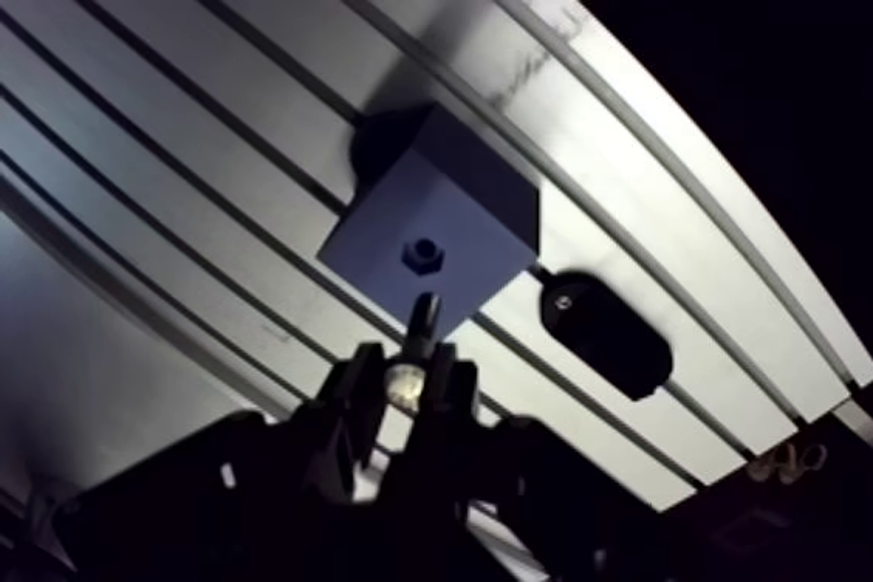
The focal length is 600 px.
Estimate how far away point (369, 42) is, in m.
0.27
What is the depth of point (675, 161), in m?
0.31
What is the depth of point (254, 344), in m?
0.39
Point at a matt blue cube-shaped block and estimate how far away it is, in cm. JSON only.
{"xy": [435, 232], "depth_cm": 25.7}
